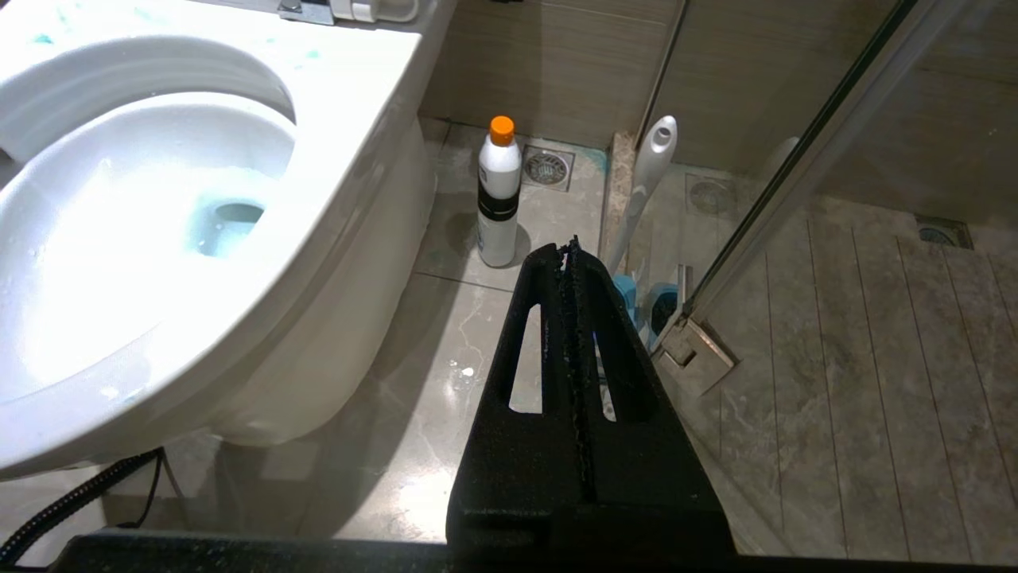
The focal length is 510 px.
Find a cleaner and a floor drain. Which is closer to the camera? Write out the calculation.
Cleaner: at (499, 160), depth ≈ 66.2 cm
Floor drain: at (545, 164), depth ≈ 95.3 cm
Compare the depths: 66.2 < 95.3
Closer: cleaner
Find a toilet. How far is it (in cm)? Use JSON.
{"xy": [217, 172], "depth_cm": 59.2}
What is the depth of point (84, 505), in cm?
63.6
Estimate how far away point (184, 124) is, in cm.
55.4
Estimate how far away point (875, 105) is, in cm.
25.3
